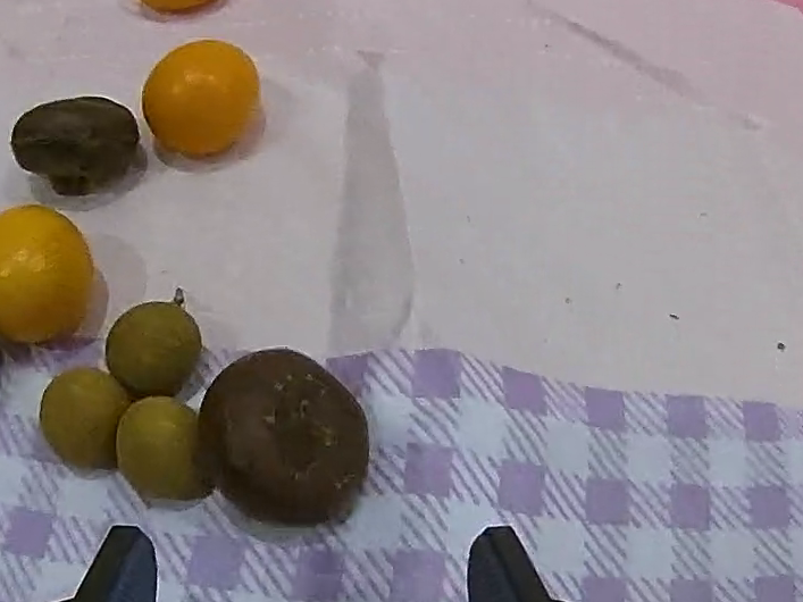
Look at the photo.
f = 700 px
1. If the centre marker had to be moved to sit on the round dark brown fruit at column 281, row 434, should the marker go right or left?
left
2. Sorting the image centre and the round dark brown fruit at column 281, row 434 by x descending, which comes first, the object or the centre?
the centre
